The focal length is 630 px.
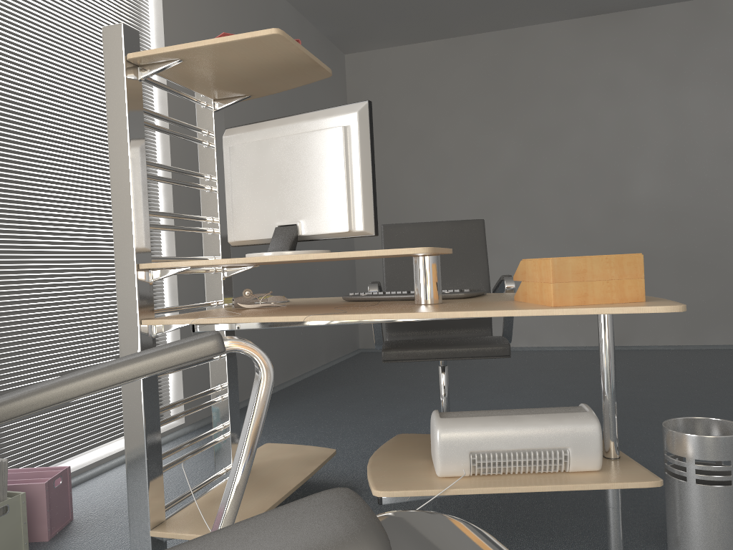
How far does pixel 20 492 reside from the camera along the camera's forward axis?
79.0 inches

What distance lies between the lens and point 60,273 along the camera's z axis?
274cm

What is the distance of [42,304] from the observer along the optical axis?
2639 mm

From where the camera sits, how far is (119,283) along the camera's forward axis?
70.9 inches

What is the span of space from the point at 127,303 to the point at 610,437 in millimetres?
1404

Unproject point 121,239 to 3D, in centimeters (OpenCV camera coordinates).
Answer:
(-69, -10, 180)

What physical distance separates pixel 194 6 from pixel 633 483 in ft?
11.3

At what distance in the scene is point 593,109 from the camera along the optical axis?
570cm

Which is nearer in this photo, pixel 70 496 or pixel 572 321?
pixel 70 496

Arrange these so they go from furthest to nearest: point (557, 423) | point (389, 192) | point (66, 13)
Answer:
point (389, 192), point (66, 13), point (557, 423)

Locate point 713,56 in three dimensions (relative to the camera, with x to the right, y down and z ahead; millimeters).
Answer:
(2952, -1855, 5403)

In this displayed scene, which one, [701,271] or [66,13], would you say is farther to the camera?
[701,271]

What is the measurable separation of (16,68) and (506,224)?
4.36m

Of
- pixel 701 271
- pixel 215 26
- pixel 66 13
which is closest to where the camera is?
pixel 66 13

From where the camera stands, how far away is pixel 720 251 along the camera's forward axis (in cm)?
543

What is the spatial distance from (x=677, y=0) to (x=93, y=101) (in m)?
4.88

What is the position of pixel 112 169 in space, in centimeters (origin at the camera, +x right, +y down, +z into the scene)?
(-72, -30, 180)

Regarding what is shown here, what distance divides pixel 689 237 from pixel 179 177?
4324 mm

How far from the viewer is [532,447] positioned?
1.64m

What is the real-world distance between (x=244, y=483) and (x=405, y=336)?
7.42 ft

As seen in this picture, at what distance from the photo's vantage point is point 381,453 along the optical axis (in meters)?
1.93

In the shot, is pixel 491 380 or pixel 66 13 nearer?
pixel 66 13

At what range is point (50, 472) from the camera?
7.27 ft
